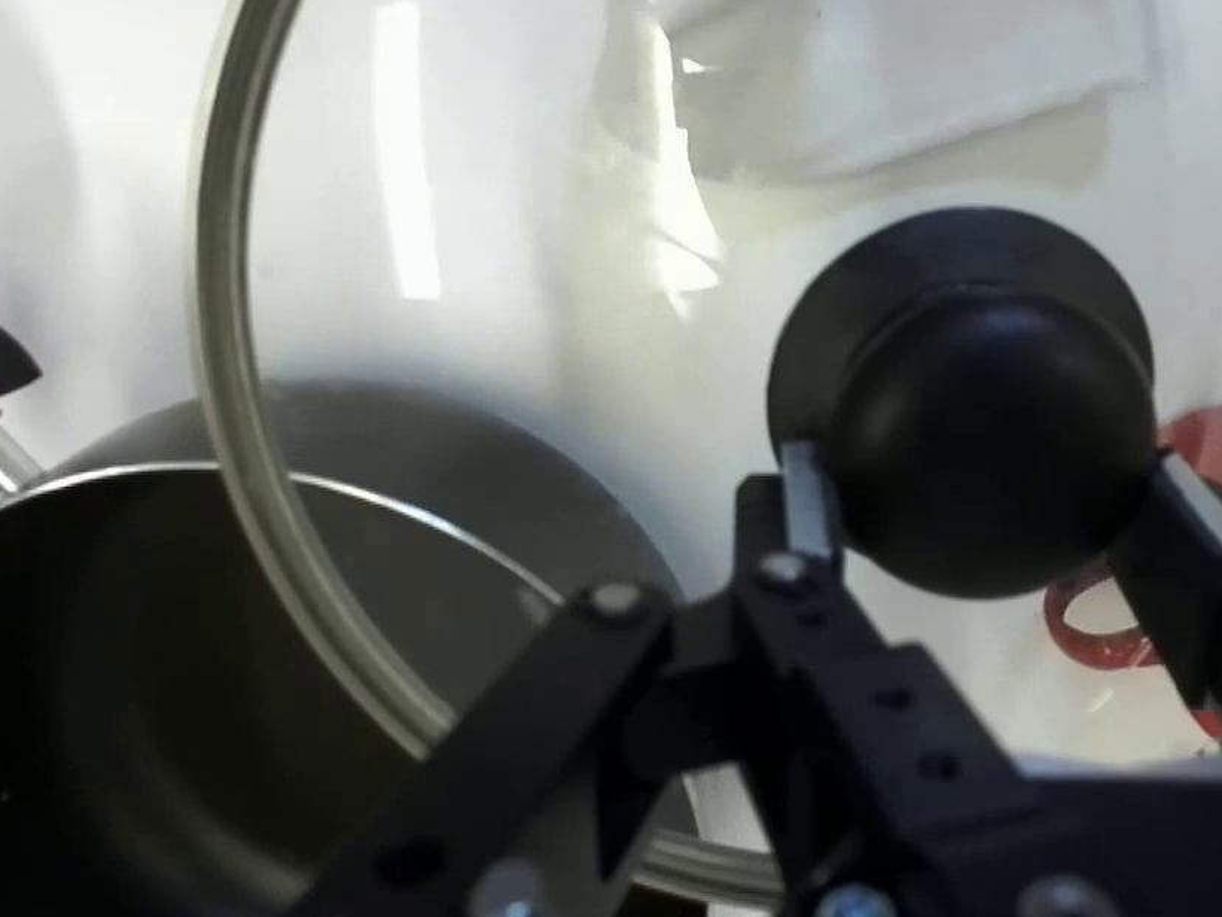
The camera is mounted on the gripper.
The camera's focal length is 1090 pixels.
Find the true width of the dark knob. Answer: approximately 0.051 meters
